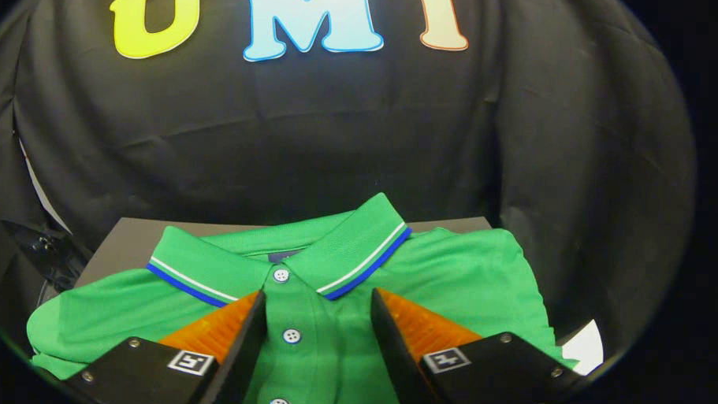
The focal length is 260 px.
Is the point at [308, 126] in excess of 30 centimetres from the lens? yes
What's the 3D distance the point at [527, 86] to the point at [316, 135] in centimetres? 60.4
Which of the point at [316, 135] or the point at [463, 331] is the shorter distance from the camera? point at [463, 331]
